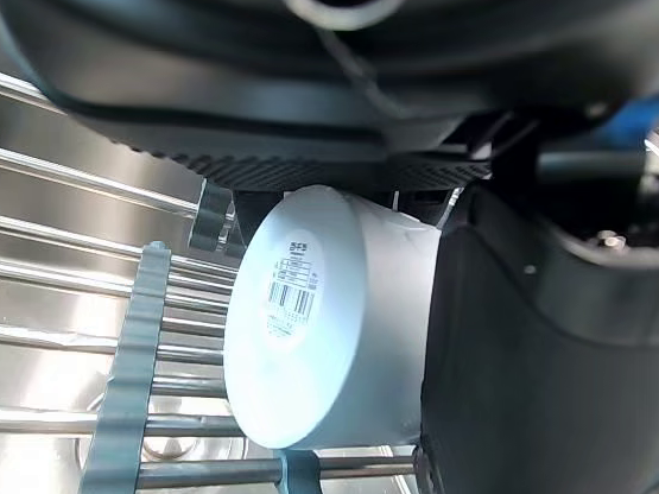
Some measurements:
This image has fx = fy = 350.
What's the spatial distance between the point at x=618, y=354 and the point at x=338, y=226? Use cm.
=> about 5.5 cm
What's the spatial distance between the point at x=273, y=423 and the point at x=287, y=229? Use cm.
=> about 4.8 cm
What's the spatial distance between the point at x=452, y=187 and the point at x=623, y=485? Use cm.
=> about 6.3 cm
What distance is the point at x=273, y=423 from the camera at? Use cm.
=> about 7.9 cm
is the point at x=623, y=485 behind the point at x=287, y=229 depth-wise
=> no
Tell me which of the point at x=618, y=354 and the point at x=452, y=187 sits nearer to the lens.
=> the point at x=618, y=354
